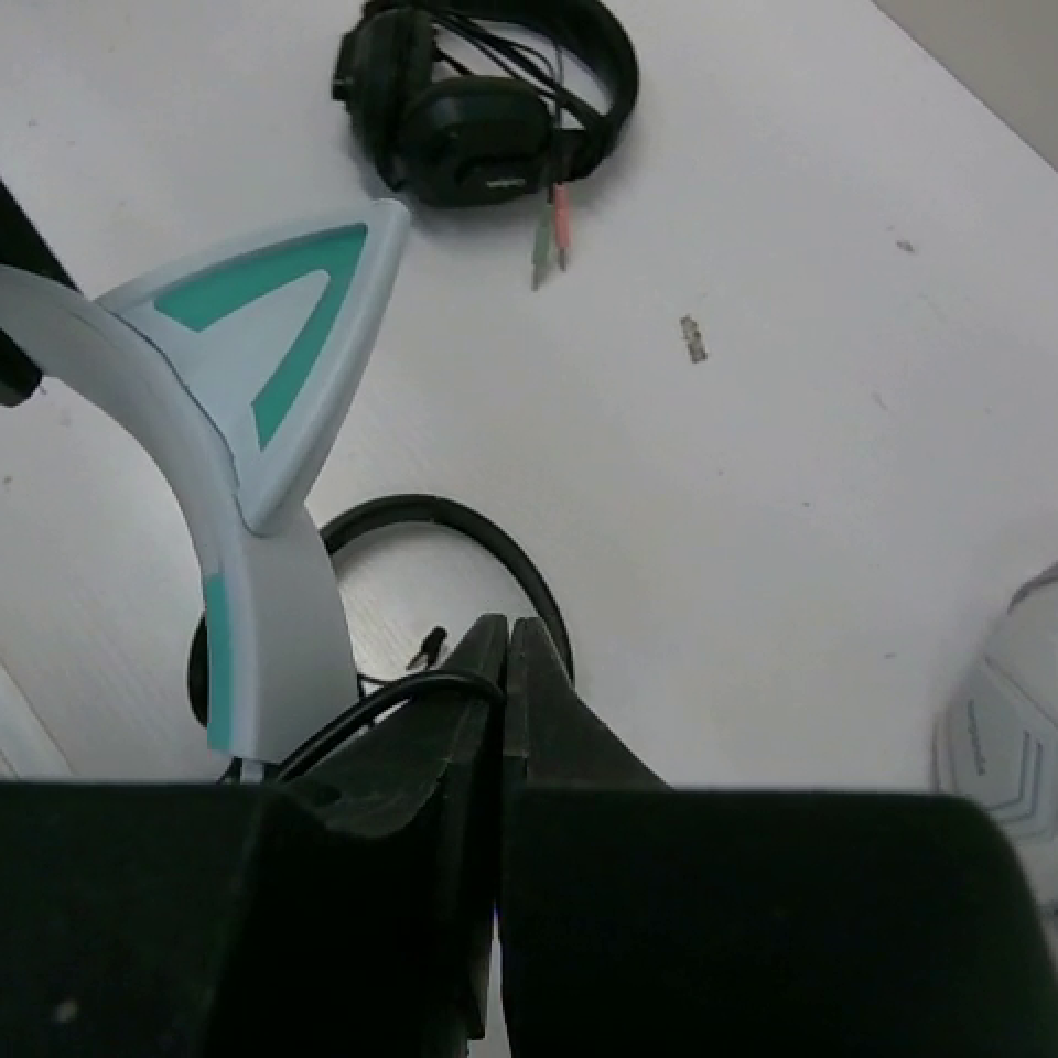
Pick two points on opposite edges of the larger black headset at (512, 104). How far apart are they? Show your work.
Physical size ≈ 16.7 cm
Opposite edges: (342, 104), (633, 104)
Size in the image = 633 − 342 = 291 px
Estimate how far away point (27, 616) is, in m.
0.396
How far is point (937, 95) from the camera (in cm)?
59.7
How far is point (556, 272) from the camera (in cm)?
50.1
